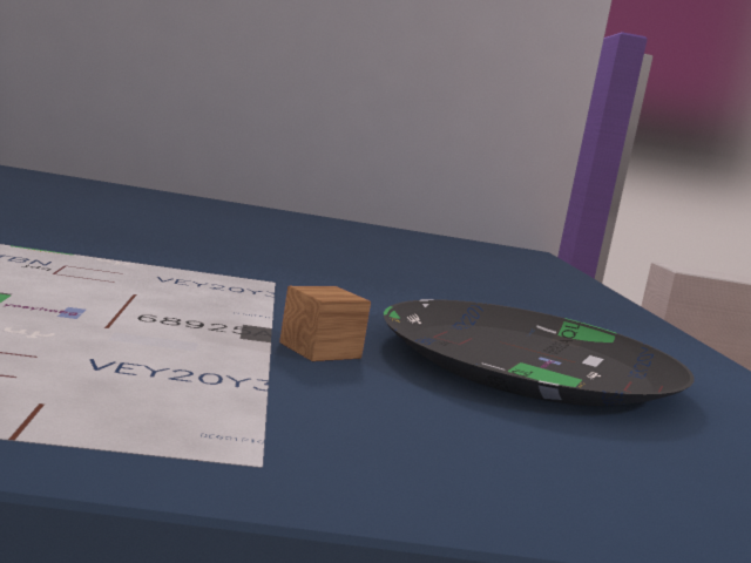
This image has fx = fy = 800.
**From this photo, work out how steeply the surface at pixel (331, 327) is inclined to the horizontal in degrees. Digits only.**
90

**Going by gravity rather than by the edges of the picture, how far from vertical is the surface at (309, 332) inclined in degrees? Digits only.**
0

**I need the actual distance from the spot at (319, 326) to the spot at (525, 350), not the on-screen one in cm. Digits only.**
14.1

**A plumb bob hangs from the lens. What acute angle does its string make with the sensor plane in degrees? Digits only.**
10

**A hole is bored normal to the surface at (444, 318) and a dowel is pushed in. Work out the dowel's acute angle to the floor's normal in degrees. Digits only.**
29

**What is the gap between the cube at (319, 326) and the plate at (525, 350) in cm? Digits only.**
1.7

